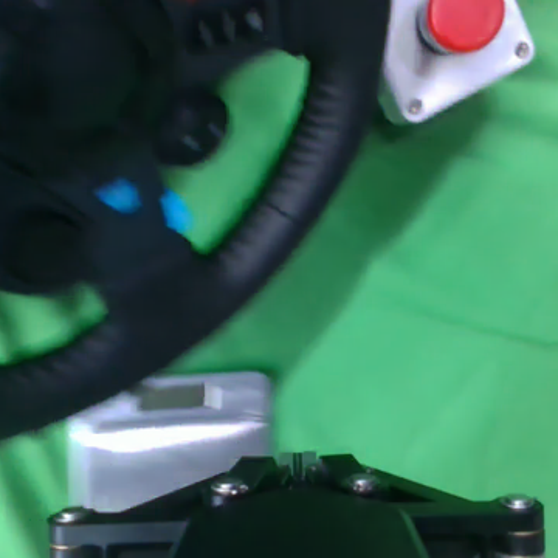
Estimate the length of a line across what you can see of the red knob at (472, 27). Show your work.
Real size ≈ 3.2 cm
Edges: (420, 27), (501, 27)
Size in pixels = 501 − 420 = 81 px
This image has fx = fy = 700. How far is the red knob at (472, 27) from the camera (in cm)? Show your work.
Distance from the camera = focal length × real size / size in pixels = 700 × 3.2 / 81 = 27.7 cm
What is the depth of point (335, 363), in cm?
39.7
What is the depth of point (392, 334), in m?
0.40
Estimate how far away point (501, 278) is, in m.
0.40
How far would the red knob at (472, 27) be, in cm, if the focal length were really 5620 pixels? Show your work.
Distance from the camera = focal length × real size / size in pixels = 5620 × 3.2 / 81 = 222.0 cm
